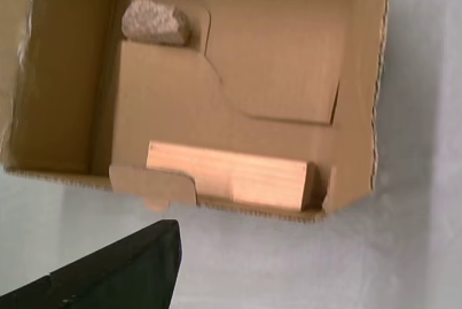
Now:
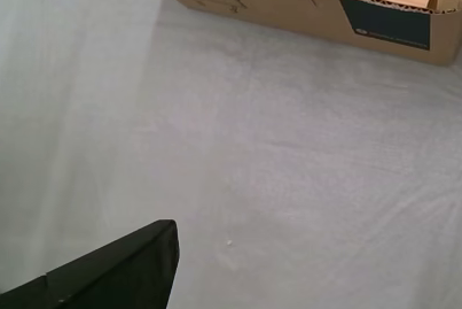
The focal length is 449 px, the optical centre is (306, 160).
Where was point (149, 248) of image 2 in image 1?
on the gripper
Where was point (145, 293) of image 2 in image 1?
on the gripper
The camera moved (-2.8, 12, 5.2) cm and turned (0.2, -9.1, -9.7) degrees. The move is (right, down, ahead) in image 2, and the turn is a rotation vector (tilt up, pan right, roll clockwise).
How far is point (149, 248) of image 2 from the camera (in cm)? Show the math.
In image 1: it moves with the camera, so can't triangulate
Depth ≈ 8.9 cm
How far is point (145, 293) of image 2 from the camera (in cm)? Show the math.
In image 1: it moves with the camera, so can't triangulate
Depth ≈ 8.8 cm
